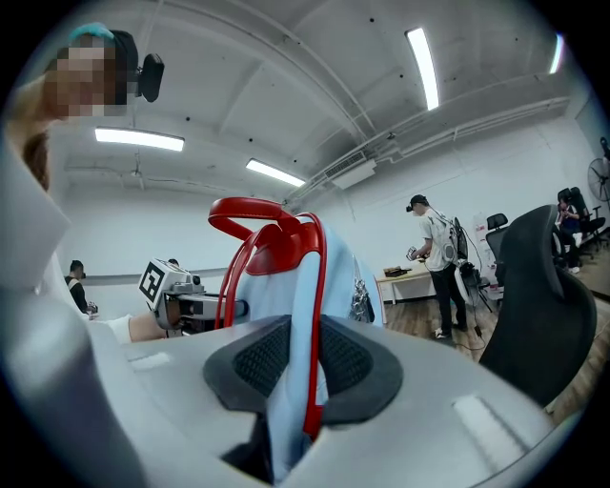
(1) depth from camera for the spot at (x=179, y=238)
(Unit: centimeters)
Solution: Depth: 235.1 centimeters.
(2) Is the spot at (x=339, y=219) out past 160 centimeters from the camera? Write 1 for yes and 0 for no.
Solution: 1
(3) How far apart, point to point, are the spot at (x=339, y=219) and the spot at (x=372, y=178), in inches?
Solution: Around 53.2 inches.
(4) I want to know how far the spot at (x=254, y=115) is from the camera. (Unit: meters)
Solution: It's 1.791 meters away.
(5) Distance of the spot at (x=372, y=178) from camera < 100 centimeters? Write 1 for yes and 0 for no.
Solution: 0
